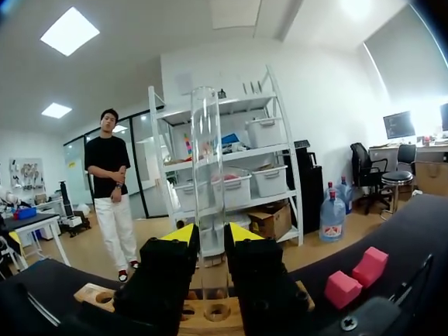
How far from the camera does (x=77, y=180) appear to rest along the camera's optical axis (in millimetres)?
3215

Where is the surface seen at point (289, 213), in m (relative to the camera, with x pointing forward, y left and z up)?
(1.424, -0.614, -0.428)

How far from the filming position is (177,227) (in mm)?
1310

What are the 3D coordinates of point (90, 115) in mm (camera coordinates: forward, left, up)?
(2940, 3313, 1309)

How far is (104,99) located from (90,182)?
2107mm

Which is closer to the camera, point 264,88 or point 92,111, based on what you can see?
point 264,88

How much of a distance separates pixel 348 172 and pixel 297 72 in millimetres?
1518

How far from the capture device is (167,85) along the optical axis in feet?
5.770

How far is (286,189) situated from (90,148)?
186.9 centimetres

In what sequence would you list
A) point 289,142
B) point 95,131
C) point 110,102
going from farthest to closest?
point 95,131, point 110,102, point 289,142

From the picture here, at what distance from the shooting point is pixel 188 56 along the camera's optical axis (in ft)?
5.745

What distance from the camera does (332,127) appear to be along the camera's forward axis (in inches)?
68.52

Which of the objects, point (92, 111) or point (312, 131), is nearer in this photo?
point (312, 131)

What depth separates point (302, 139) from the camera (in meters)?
1.784

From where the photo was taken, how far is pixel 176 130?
1.765 m

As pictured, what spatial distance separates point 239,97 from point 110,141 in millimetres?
1298

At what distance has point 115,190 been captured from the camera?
49.61 inches

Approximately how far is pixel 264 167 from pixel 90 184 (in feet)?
13.350

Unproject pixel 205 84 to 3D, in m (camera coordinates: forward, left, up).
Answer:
(1.772, 0.209, 0.997)

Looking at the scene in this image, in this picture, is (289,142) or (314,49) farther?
(314,49)

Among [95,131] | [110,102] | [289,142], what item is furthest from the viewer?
[95,131]

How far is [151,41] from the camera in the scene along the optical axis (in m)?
1.477

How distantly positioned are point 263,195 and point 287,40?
2.139 m
